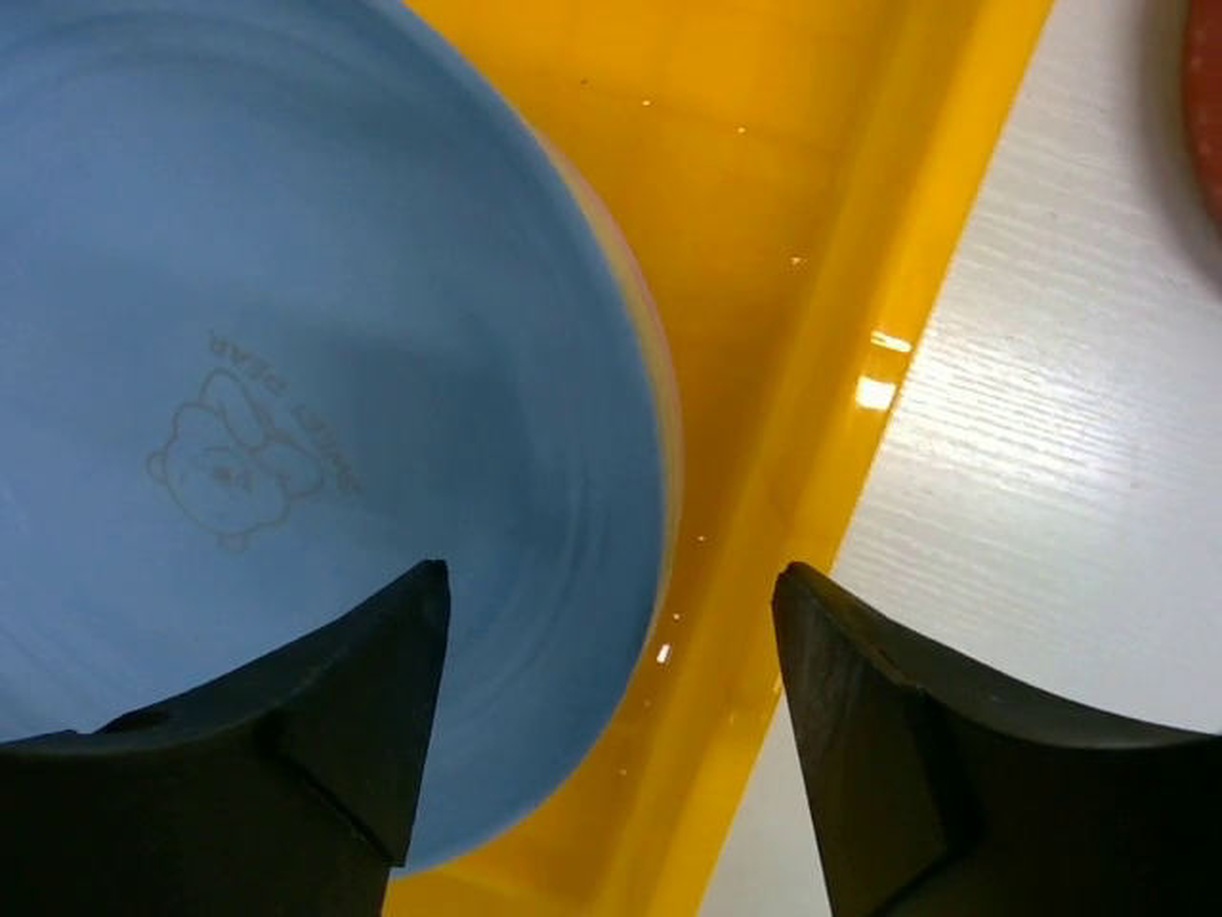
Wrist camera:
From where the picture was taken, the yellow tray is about 19.7 centimetres away.
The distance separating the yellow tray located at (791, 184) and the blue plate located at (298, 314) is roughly 12.6 centimetres.
